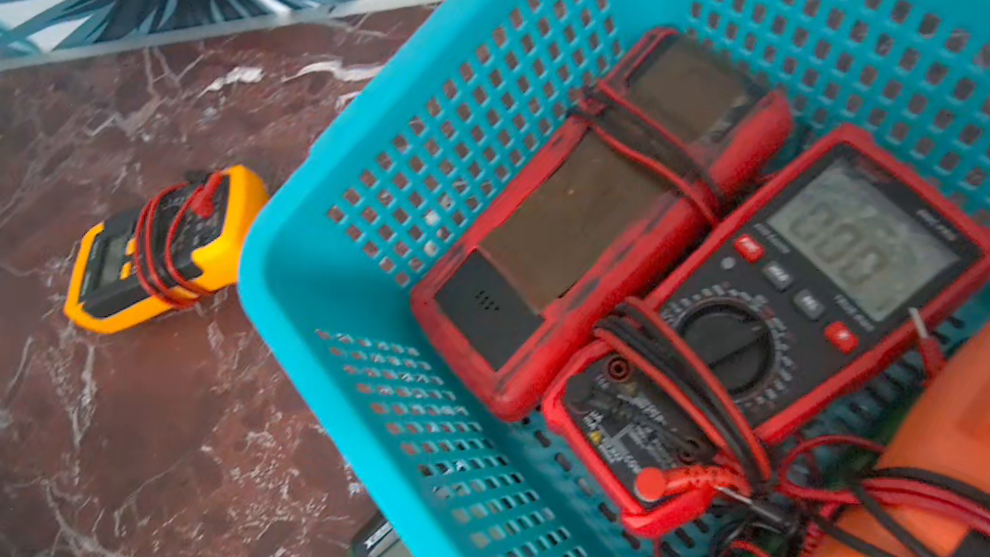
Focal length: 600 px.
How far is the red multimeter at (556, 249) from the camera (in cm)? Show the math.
Real size ≈ 18.6 cm
Opposite edges: (446, 361), (736, 67)
Apparent size = √((736 - 446)² + (361 - 67)²) = 413 px
Depth = focal length · real size / apparent size = 600 · 18.6 / 413 = 27.0 cm
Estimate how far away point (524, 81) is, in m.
0.293
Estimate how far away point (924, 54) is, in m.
0.219
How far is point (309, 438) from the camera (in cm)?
34.8
